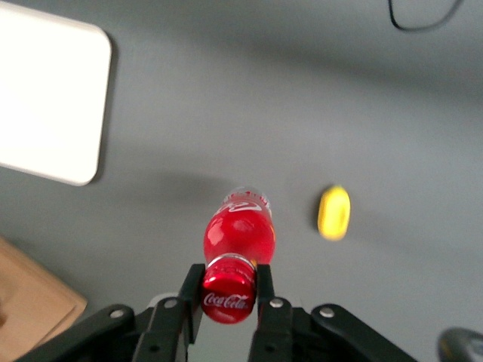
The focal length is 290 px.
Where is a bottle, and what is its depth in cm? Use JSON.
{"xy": [238, 243], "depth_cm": 17.1}
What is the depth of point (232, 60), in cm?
46.3
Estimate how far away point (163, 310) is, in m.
0.104
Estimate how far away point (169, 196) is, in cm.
52.5
